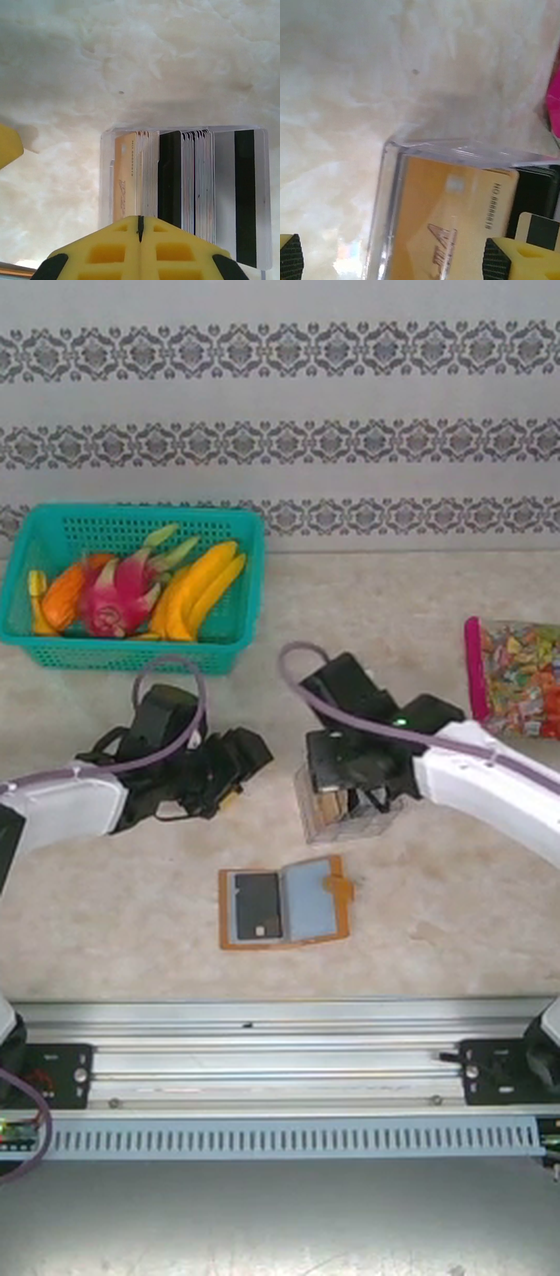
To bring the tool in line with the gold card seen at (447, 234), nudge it right.
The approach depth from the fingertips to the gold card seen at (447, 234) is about 5.9 cm.
